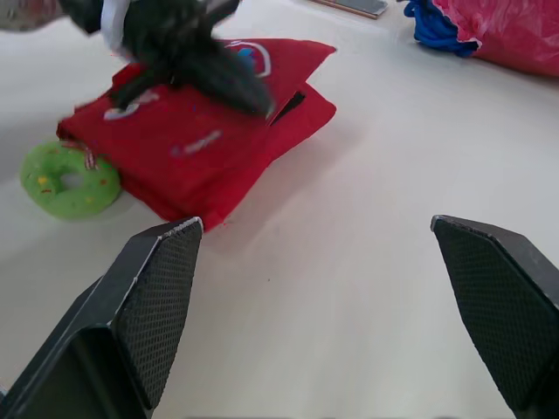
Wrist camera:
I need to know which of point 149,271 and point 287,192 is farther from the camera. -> point 287,192
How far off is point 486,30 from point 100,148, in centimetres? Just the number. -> 46.9
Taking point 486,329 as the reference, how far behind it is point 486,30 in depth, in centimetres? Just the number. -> 35.0
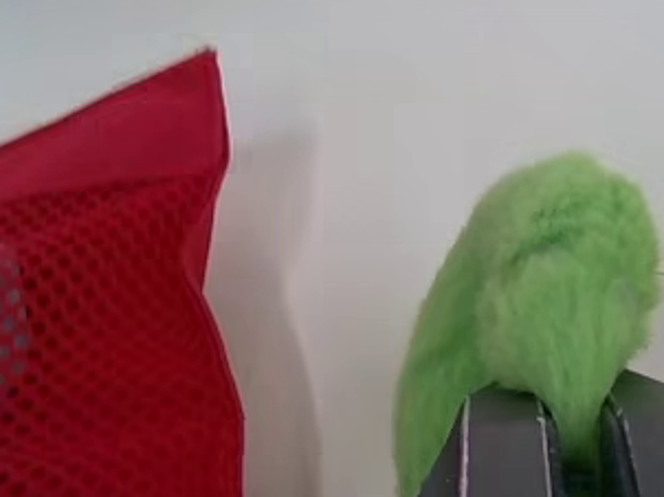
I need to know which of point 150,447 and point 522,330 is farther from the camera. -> point 150,447
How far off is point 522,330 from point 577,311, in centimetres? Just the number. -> 0.6
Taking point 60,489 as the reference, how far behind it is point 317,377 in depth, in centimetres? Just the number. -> 2.4
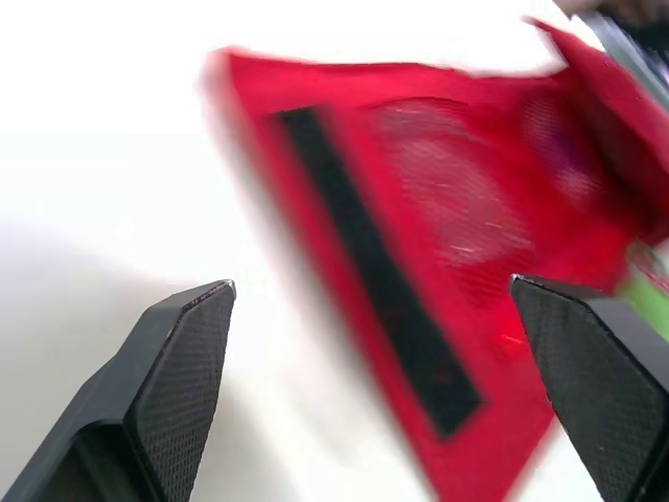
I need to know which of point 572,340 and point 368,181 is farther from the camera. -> point 368,181
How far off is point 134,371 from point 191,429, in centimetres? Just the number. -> 1.8
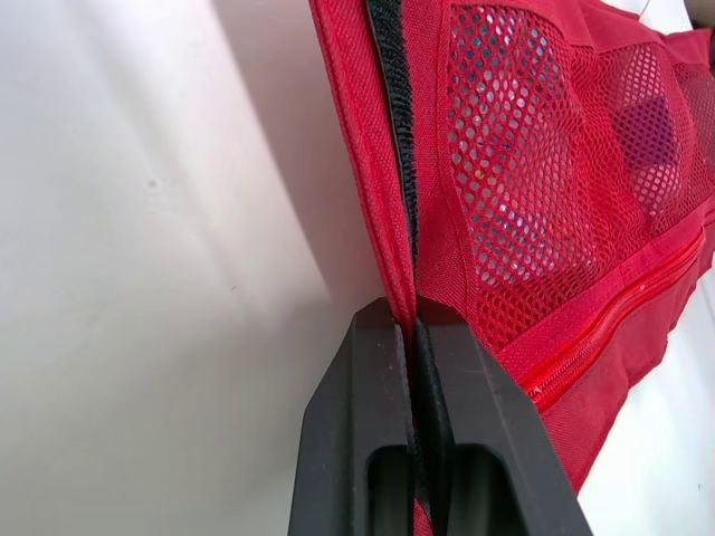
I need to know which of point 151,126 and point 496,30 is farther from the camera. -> point 496,30
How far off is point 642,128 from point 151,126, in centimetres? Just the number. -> 19.4
